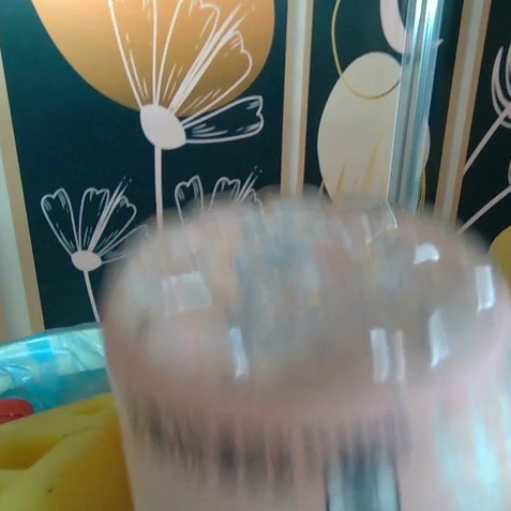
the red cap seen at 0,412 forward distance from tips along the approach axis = 10.3 cm.
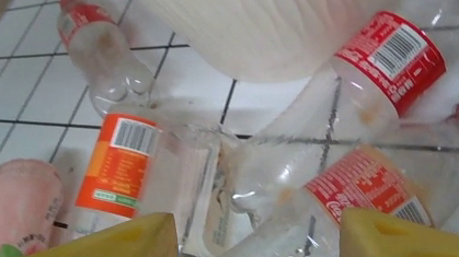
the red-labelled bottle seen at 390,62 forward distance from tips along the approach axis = 17.7 cm.
